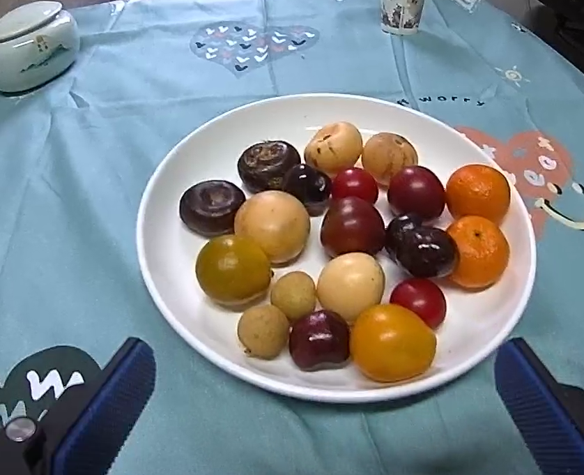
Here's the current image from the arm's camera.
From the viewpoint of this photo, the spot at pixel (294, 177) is 273 mm away.
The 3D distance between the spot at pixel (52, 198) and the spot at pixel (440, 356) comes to 305 mm.
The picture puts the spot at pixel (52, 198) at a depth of 309 mm.
